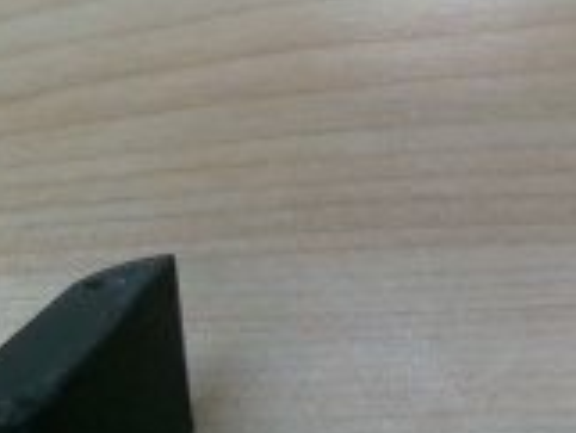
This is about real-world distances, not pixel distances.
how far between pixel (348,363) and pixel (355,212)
around 2.4 centimetres

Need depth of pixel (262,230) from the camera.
around 12.0 centimetres

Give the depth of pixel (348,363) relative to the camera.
around 10.7 centimetres

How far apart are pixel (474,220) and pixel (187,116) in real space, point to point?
around 5.0 centimetres

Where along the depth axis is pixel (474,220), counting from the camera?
around 11.5 centimetres

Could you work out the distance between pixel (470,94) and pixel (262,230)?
around 4.1 centimetres

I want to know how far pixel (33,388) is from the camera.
around 6.7 centimetres

